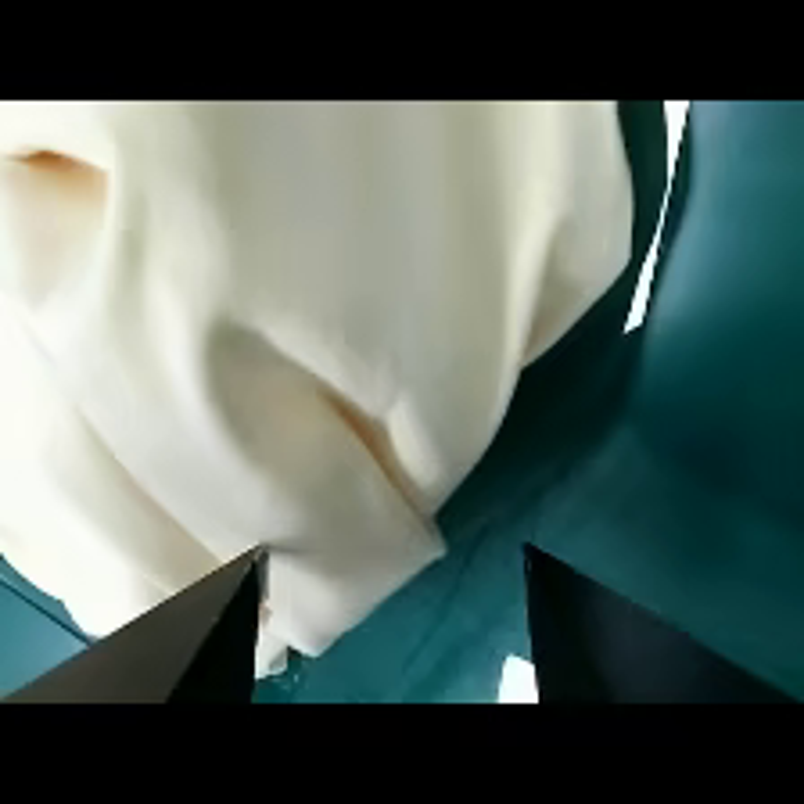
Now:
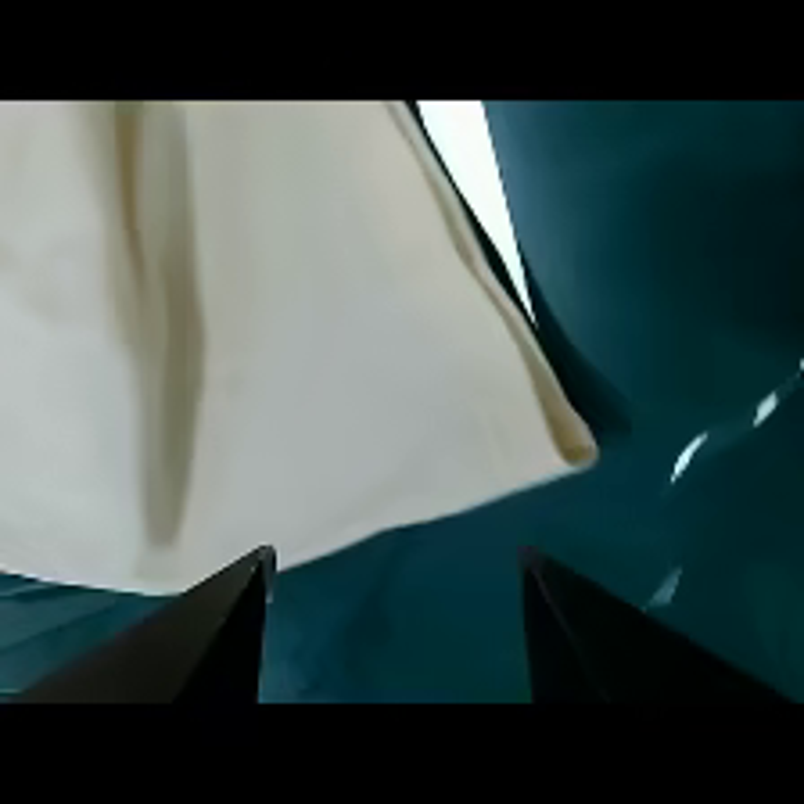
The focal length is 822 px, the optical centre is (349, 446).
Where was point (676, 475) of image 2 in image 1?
out of view
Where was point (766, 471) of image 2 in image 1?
out of view
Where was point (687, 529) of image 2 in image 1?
out of view
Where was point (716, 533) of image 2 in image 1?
out of view
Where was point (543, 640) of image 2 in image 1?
on the gripper
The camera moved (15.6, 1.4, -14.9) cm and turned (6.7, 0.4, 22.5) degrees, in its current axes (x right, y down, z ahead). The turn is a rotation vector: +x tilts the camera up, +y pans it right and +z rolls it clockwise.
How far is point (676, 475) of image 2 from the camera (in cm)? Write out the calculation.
Same point in image 1: out of view, so can't triangulate
Depth ≈ 22.8 cm
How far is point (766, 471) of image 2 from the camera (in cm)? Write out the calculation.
Same point in image 1: out of view, so can't triangulate
Depth ≈ 21.6 cm
